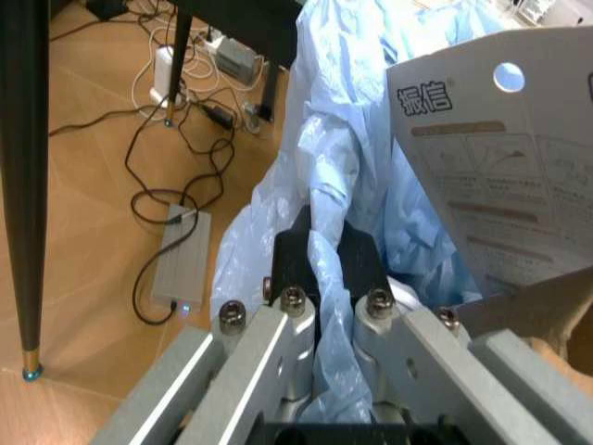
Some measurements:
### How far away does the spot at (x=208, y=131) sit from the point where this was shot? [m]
about 1.23 metres

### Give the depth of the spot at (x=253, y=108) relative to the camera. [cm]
about 131 centimetres

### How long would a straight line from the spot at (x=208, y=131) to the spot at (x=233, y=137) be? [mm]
about 103 millimetres

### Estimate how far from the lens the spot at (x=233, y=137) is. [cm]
about 126 centimetres

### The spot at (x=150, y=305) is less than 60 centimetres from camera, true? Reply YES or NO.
NO

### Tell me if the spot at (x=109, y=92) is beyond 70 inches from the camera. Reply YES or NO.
NO

